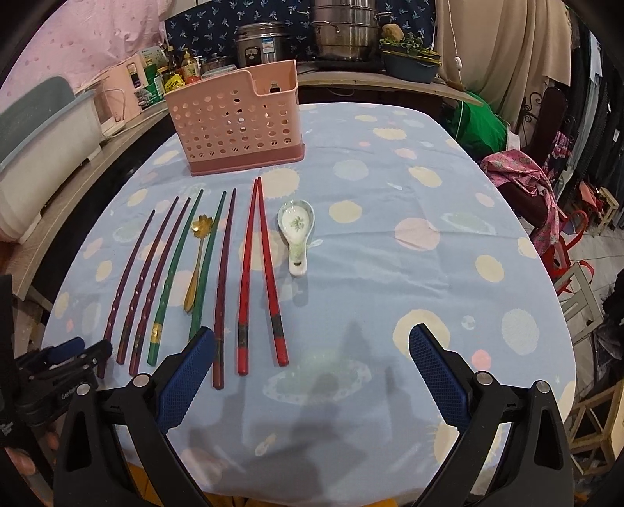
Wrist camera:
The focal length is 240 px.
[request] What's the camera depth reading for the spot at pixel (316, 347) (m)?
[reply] 0.170 m
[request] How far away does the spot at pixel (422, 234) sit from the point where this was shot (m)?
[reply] 0.226 m
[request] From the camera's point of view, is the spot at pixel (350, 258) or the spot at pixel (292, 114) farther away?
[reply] The spot at pixel (292, 114)
